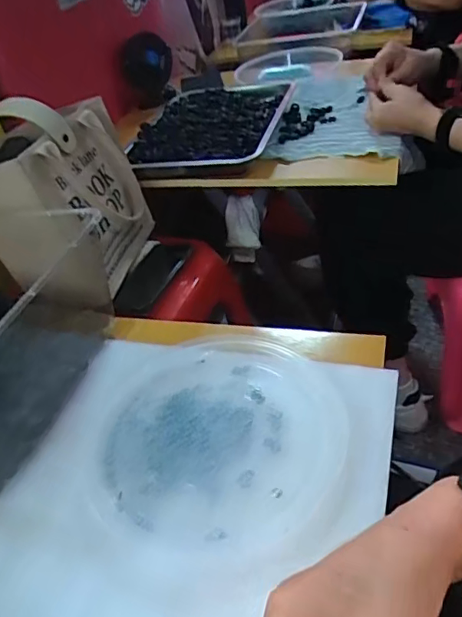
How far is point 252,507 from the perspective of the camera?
1.462ft

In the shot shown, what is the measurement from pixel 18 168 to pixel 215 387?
1.186ft

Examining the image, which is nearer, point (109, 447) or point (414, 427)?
point (109, 447)

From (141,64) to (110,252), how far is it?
550mm

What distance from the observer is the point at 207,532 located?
17.03 inches

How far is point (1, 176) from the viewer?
0.653 metres

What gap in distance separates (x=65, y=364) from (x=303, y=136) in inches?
21.55

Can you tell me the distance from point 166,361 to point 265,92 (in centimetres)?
64.5

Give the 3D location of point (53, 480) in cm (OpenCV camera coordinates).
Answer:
(-16.6, 16.1, 49.3)

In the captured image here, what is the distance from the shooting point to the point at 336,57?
1060mm

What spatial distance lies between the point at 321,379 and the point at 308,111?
59.5cm

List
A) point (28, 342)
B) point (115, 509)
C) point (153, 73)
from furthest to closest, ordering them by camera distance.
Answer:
point (153, 73) → point (28, 342) → point (115, 509)

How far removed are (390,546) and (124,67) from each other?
1096mm

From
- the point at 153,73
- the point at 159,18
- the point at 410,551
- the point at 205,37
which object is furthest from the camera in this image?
the point at 205,37

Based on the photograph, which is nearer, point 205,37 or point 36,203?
point 36,203

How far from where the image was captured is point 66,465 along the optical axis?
506mm

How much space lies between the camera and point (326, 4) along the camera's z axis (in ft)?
3.974

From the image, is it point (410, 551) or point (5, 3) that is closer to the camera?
point (410, 551)

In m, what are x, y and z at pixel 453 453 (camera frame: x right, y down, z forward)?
(0.421, 0.273, 1.001)

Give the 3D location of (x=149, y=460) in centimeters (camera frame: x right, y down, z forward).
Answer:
(-7.7, 14.3, 50.0)

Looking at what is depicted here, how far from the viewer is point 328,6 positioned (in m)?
1.221

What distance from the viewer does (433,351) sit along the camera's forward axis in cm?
117.5

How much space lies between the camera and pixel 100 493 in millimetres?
477
